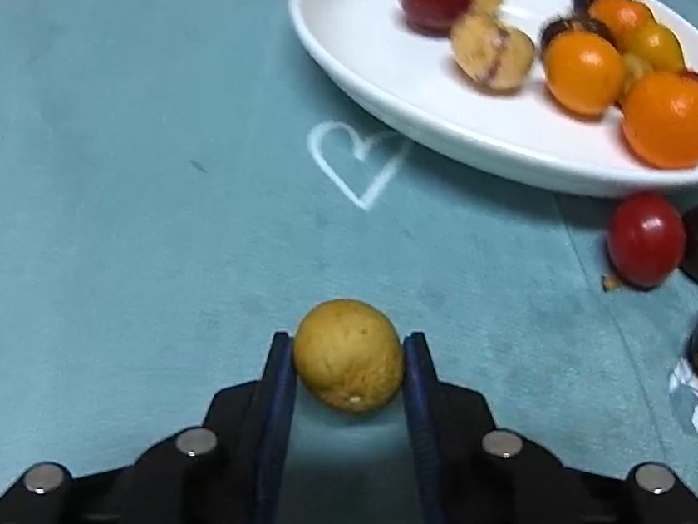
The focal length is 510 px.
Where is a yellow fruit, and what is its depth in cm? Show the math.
Location: (348, 347)
Edges: (347, 299), (347, 411)
Size in the image = 411 - 299 = 112 px
Physical size ≈ 2.6 cm
Depth = focal length · physical size / size in the image = 510 · 2.6 / 112 = 11.8 cm
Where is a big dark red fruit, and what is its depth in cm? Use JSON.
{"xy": [644, 241], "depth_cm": 15.5}
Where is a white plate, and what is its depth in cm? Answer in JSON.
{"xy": [404, 76], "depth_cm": 23.8}
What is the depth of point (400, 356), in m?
0.118
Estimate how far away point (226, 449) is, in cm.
7.8
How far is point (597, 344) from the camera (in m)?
0.149
